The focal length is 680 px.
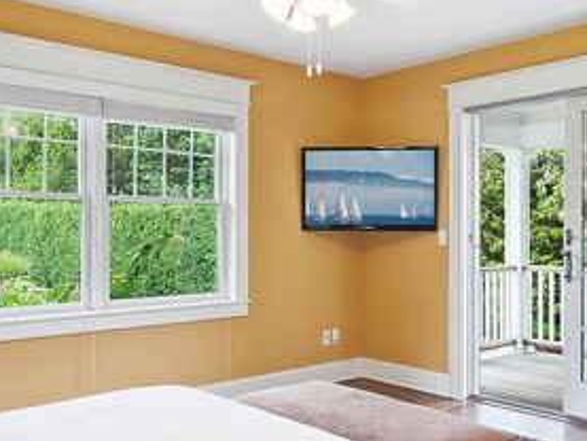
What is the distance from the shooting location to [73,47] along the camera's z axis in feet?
13.3

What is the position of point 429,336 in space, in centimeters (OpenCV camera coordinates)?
(103, 88, 503)

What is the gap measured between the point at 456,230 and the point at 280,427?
118 inches

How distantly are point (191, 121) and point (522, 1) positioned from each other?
7.23 ft

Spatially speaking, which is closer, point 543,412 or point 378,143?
point 543,412

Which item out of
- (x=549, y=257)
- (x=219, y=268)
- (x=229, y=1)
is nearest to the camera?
(x=229, y=1)

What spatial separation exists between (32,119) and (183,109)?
3.12ft

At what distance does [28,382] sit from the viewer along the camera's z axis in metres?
3.88

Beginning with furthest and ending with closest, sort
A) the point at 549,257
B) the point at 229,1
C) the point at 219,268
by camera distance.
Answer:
the point at 549,257 → the point at 219,268 → the point at 229,1

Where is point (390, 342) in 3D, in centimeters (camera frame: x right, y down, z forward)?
(79, 98, 534)

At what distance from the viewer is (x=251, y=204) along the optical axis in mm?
4895

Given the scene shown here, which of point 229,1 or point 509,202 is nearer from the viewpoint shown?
point 229,1

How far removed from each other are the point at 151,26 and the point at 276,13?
1802 millimetres

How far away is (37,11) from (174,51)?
0.88 metres

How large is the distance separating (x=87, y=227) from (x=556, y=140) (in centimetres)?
488

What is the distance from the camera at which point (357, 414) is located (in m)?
2.64

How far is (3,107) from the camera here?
388 cm

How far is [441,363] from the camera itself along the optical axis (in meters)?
4.92

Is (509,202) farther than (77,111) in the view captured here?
Yes

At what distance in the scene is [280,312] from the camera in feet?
16.6

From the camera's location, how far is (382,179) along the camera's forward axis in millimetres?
5048

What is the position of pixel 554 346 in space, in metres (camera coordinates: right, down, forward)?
(2.66, 1.29, 6.69)

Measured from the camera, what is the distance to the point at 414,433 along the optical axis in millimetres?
2427
